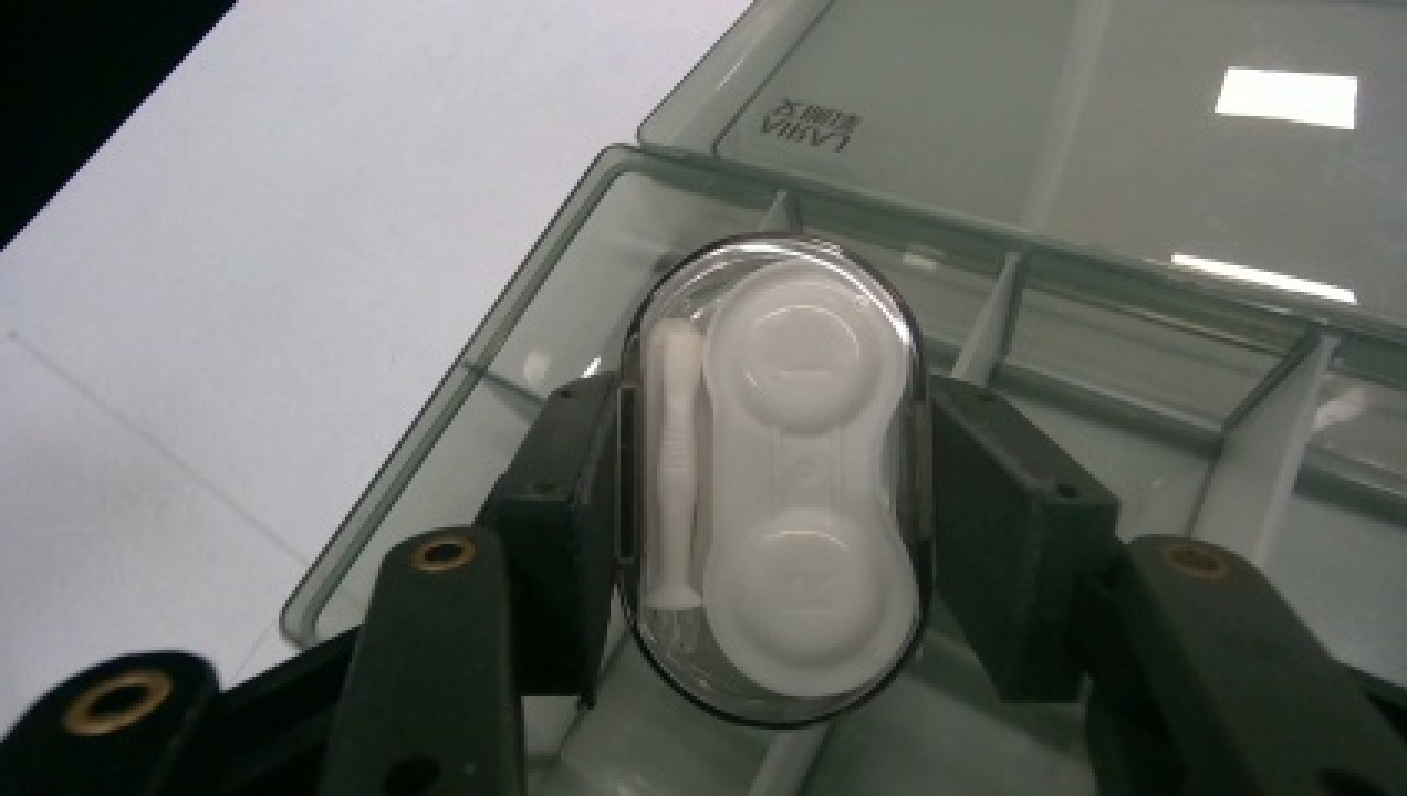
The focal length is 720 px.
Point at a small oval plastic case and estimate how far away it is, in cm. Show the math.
Position in the image: (774, 396)
Edge pixels: (774, 237), (774, 724)
Size in the image = 724 − 237 = 487 px
Actual size ≈ 5.6 cm
Depth = focal length × actual size ÷ size in the image = 720 × 5.6 ÷ 487 = 8.3 cm
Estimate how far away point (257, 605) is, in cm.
19.5
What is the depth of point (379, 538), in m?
0.150
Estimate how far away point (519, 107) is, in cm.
25.3
